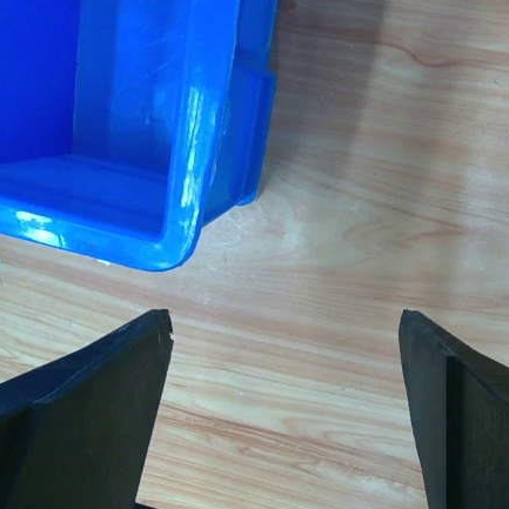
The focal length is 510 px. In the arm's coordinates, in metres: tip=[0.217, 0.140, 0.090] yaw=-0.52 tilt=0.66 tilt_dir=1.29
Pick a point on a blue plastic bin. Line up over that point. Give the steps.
Blue plastic bin: pixel (39, 106)
Spot straight below the gripper: (320, 261)
Error right in the image ≈ -0.106 m
Error up in the image ≈ 0.065 m
Image right, in the arm's axes = (cos(yaw), sin(yaw)) = (cos(-0.52), sin(-0.52)) = (0.868, -0.497)
Image up, in the arm's axes = (-sin(yaw), cos(yaw)) = (0.497, 0.868)
Move = error right · image right + error up · image up = -0.106 · (0.868, -0.497) + 0.065 · (0.497, 0.868) = (-0.060, 0.109) m
Target = tip + move = (0.217, 0.140) + (-0.060, 0.109) = (0.157, 0.249) m
Distance to move = √((-0.060)² + 0.109²) = 0.124 m
Lined up already (within 0.02 m)? 0.124 ≥ 0.02, so no
